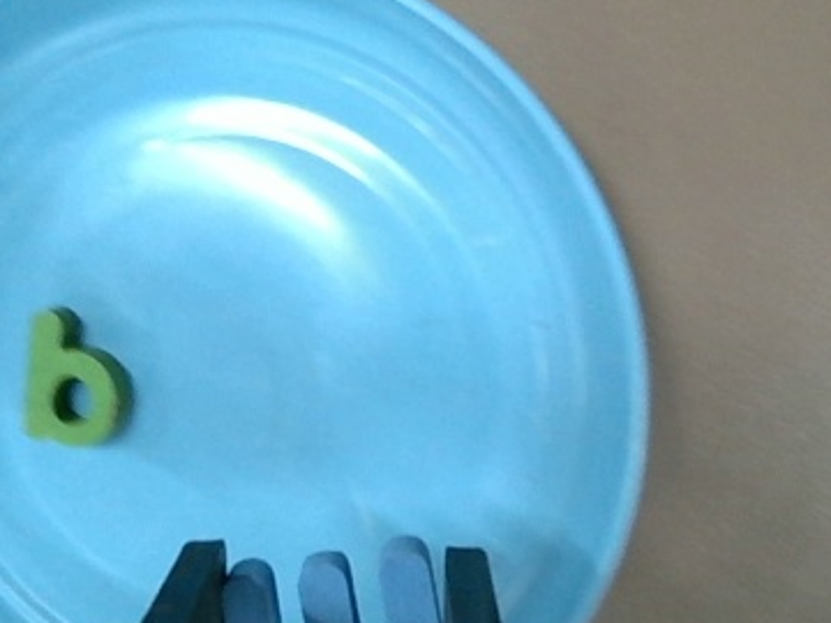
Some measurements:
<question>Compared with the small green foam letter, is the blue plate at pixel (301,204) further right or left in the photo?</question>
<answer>right</answer>
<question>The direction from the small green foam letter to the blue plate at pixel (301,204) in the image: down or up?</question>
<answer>up</answer>
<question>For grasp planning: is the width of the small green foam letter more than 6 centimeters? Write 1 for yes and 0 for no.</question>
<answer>0</answer>
